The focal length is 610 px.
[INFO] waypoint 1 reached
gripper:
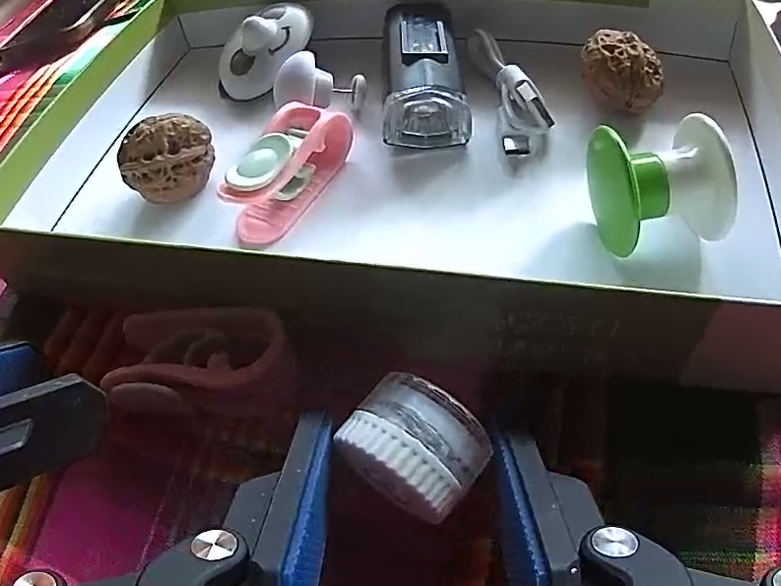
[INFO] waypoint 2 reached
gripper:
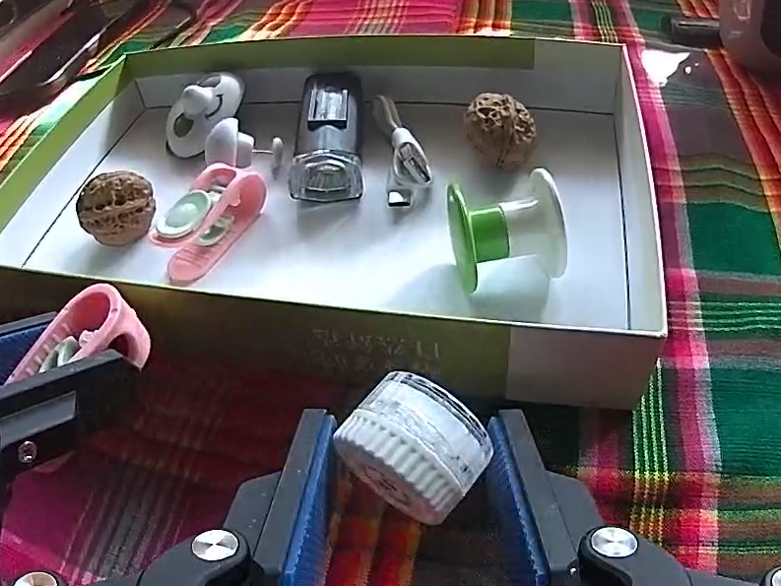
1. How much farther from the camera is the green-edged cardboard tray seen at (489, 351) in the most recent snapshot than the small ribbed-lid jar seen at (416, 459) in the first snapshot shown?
0.044 m
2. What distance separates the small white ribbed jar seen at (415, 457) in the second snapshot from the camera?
0.103 m
